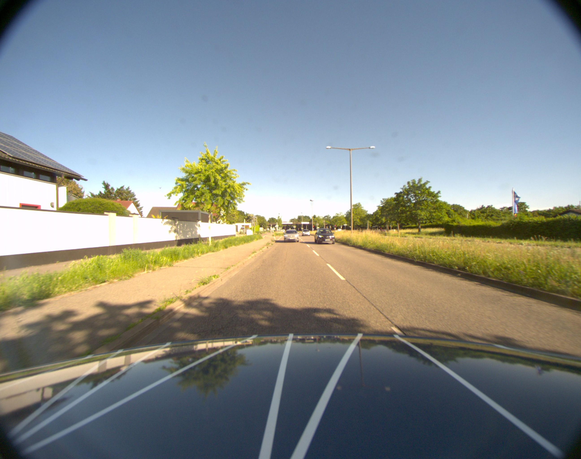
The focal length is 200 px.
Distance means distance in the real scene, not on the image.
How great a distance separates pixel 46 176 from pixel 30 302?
541 inches

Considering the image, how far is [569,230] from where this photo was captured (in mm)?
20487

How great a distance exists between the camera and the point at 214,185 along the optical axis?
14.4m

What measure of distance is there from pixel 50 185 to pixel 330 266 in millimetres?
17048

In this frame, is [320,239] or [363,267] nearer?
[363,267]

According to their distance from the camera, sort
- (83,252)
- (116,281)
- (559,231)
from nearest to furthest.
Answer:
(116,281)
(83,252)
(559,231)

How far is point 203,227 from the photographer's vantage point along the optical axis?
789 inches

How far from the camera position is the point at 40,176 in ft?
39.4

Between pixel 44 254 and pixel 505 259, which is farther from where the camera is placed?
pixel 44 254

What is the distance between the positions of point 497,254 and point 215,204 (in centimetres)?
1391

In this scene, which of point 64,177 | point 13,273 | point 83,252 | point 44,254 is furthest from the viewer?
point 64,177

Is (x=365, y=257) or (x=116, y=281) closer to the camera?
(x=116, y=281)

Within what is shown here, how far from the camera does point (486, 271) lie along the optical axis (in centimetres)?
630

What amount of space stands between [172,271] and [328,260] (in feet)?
23.5

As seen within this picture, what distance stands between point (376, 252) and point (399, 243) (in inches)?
59.8

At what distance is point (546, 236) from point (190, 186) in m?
35.7

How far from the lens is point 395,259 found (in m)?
10.6

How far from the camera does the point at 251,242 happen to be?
77.0 ft

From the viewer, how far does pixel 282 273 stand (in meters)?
7.87

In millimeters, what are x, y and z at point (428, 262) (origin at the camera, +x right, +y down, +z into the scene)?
(5540, 1245, 8285)

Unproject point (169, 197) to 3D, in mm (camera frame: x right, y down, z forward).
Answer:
(-7662, -2141, 12795)

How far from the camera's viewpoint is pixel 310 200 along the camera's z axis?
7303 centimetres

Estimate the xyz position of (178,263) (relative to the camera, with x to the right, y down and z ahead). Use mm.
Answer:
(-4769, 1319, 8574)
